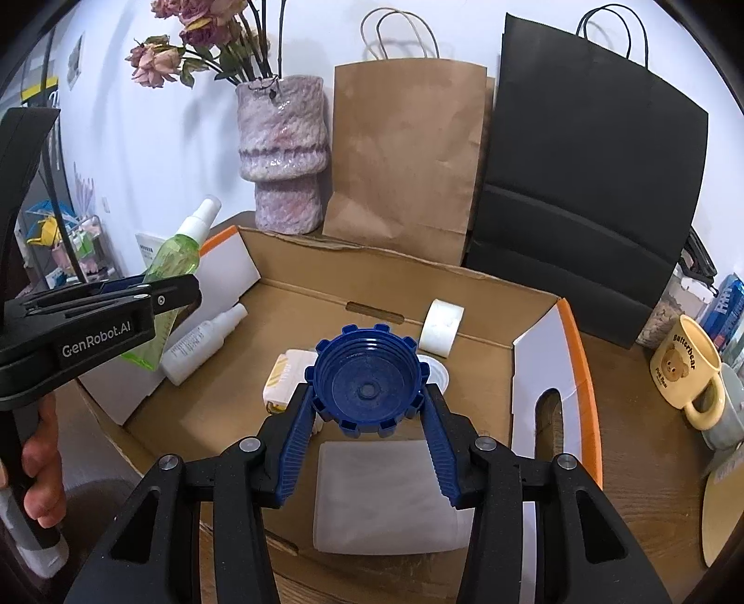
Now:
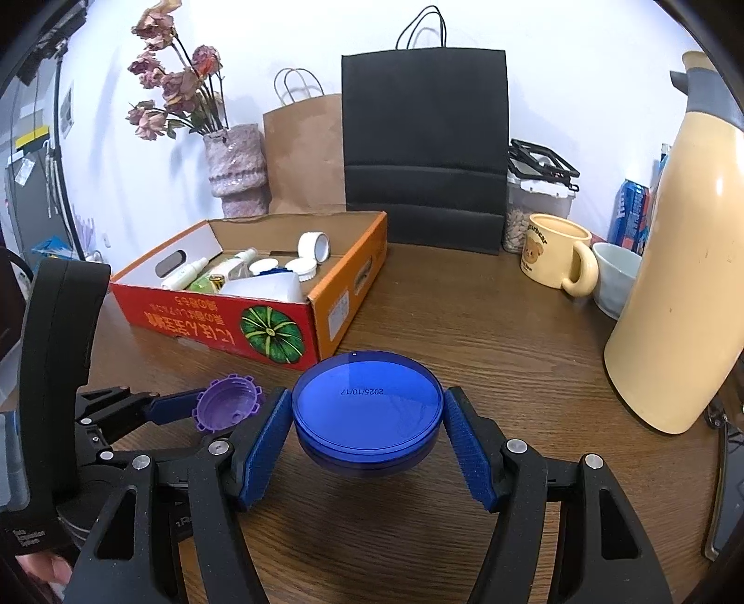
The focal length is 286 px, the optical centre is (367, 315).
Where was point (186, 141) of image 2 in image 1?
[209, 92]
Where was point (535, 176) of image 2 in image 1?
[695, 276]
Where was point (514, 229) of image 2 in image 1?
[651, 322]
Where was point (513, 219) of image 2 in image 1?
[655, 311]
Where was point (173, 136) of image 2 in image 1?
[190, 83]
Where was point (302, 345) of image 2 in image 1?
out of view
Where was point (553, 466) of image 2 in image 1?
on the gripper
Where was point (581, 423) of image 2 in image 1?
out of view
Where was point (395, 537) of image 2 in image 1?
out of view
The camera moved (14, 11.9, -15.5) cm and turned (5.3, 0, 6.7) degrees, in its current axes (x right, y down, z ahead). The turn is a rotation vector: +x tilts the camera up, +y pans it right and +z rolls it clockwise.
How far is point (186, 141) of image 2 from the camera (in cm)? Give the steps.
In image 1: (209, 92)
Lens distortion: too large to triangulate
Estimated depth ≈ 58.7 cm
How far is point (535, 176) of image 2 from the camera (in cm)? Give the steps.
In image 1: (695, 276)
Lens distortion: too large to triangulate
Estimated depth ≈ 31.6 cm
